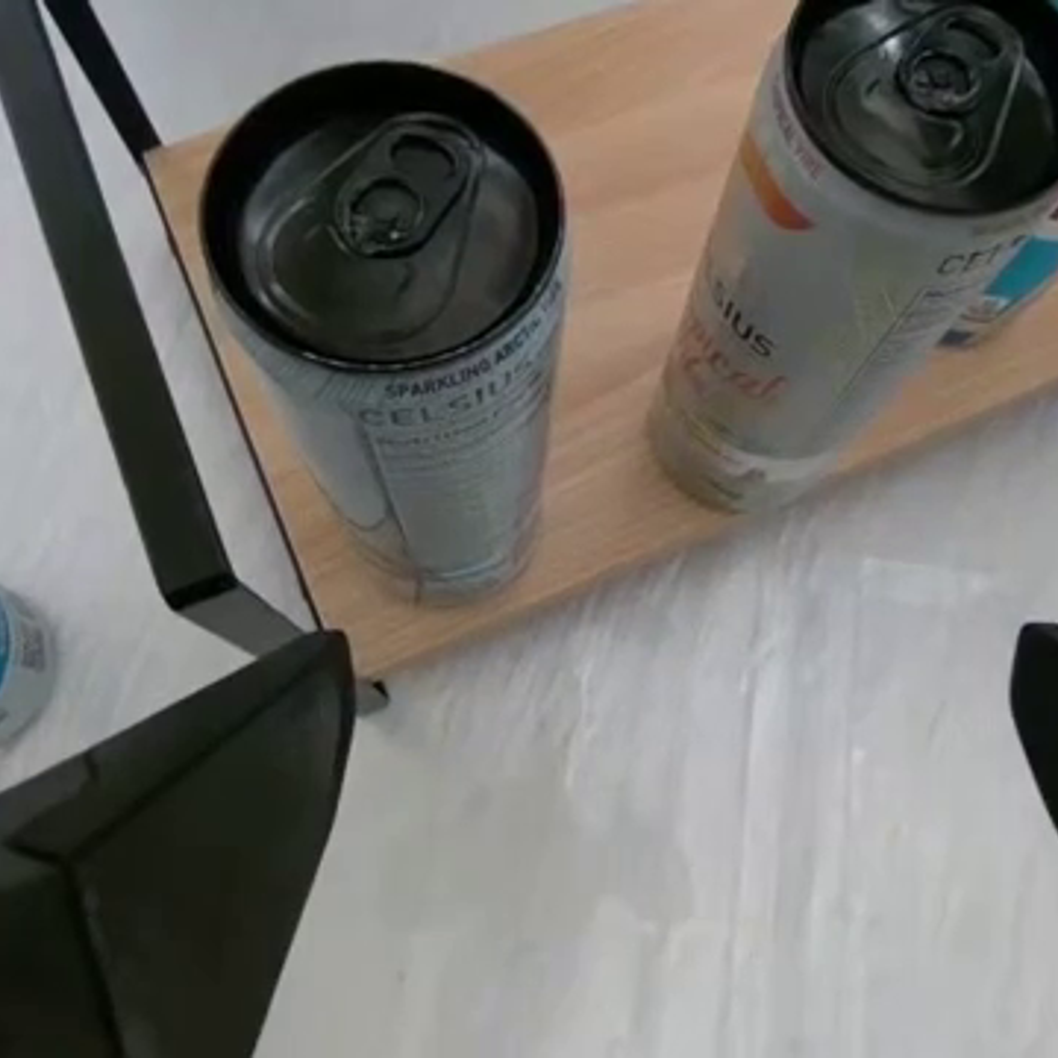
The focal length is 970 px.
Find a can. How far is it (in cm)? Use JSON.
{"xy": [927, 101], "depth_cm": 15.8}
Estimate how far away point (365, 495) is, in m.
0.185
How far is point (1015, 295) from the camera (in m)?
0.289
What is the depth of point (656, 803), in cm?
31.1
